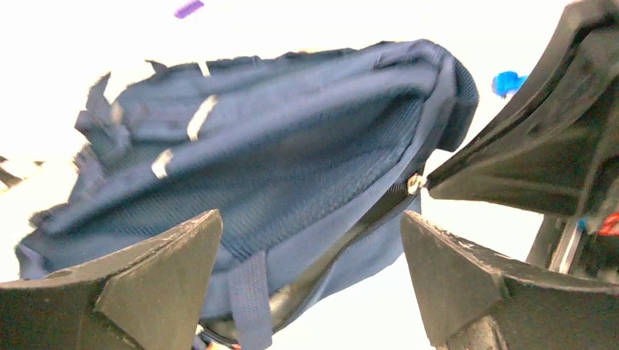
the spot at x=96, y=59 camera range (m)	0.516
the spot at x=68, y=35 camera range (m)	0.463
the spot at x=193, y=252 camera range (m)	0.119
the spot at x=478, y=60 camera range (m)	0.574
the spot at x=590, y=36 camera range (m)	0.117
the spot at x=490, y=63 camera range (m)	0.574
